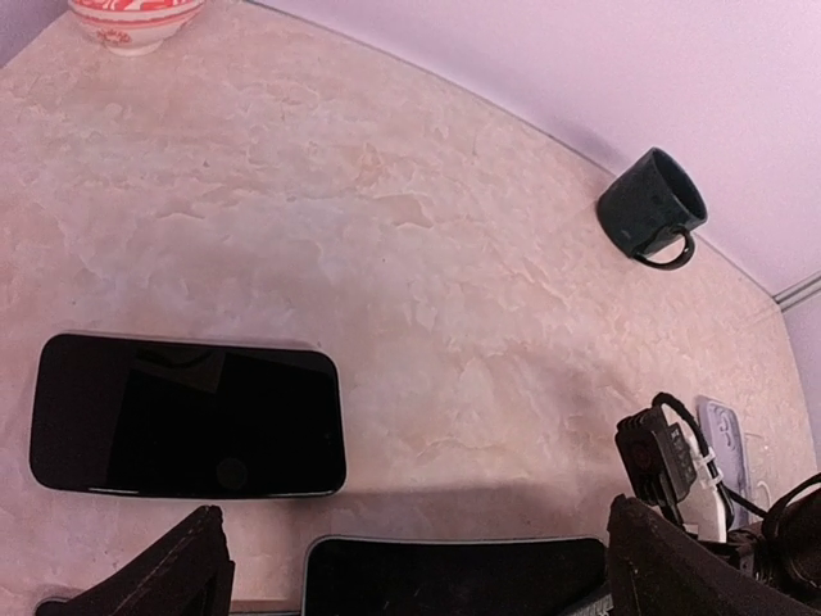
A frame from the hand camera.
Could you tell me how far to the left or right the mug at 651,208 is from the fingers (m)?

It's 0.220 m right.

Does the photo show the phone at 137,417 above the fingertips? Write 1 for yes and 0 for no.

1.

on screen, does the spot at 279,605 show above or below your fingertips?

In the image, the spot at 279,605 is below the fingertips.

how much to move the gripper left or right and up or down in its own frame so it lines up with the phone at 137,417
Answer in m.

Move the gripper 0.120 m left and 0.029 m down.

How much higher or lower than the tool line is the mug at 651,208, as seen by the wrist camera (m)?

0.007 m up in the tool frame.

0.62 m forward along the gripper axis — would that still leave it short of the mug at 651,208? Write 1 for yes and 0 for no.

0

